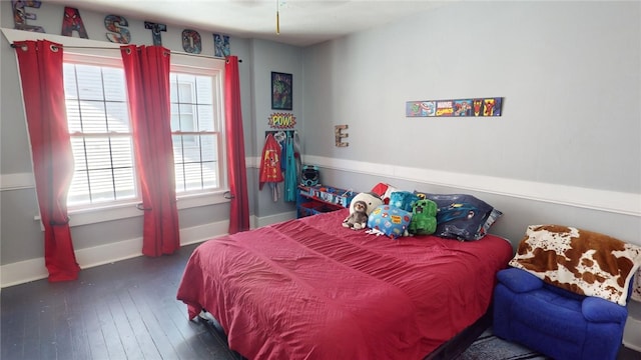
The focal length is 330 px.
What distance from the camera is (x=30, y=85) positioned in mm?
2707

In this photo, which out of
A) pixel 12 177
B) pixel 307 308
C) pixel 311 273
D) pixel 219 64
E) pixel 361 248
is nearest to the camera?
pixel 307 308

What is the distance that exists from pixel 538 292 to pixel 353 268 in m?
1.14

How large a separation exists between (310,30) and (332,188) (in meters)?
1.76

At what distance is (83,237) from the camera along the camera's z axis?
315 centimetres

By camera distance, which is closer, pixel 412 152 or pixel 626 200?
pixel 626 200

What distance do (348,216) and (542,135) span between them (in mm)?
1592

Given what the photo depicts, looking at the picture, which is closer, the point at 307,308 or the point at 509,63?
the point at 307,308

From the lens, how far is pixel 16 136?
9.06ft

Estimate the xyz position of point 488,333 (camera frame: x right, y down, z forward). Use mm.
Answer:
(1128, 1034, 2217)

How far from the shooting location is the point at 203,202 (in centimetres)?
385

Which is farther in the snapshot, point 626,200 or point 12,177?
point 12,177

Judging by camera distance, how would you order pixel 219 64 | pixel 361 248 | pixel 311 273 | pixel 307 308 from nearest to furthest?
pixel 307 308 → pixel 311 273 → pixel 361 248 → pixel 219 64

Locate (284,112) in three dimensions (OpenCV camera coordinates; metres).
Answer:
(-0.46, -0.88, 4.27)

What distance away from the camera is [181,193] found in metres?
3.74

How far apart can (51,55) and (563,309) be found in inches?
162

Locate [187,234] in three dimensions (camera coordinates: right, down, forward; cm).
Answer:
(-152, 63, 378)

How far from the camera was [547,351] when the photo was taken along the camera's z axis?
1932 mm

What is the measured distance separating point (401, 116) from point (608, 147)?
1.61 metres

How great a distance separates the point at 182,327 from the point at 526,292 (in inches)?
87.7

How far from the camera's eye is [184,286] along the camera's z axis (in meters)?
2.26

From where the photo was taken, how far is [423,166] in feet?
10.2

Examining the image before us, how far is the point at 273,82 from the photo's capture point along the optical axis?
4105mm
